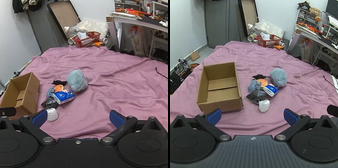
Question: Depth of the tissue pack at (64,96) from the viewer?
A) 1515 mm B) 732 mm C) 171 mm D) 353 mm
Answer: D) 353 mm

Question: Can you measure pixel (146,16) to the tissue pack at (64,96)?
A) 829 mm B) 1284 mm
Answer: A) 829 mm

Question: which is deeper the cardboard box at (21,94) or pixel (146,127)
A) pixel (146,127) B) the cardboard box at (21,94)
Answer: B) the cardboard box at (21,94)

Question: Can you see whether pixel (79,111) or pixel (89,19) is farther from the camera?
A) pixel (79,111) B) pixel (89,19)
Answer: B) pixel (89,19)

